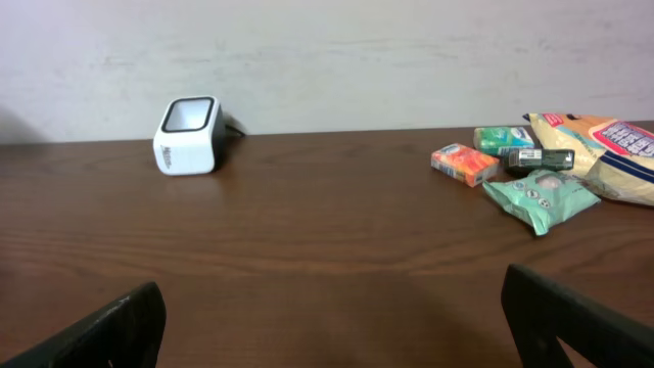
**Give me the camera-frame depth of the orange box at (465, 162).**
approx. 43.0 cm

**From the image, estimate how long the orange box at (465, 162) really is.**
approx. 8.2 cm

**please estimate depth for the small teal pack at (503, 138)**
approx. 47.6 cm

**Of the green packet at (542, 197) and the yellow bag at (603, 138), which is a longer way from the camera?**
the yellow bag

